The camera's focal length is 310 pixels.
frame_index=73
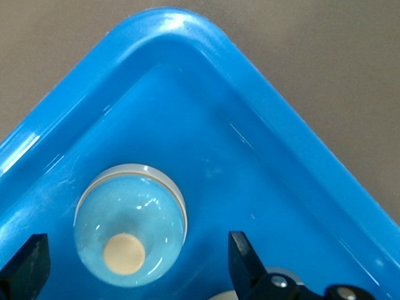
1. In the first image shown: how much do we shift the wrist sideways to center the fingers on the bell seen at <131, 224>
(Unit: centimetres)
0.3 cm to the left
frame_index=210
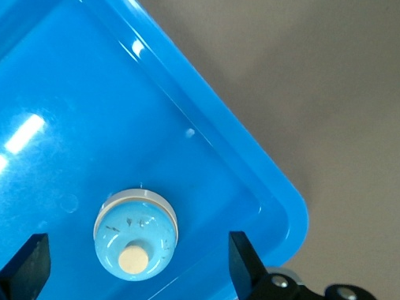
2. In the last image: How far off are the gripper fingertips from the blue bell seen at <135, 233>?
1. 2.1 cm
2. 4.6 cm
2
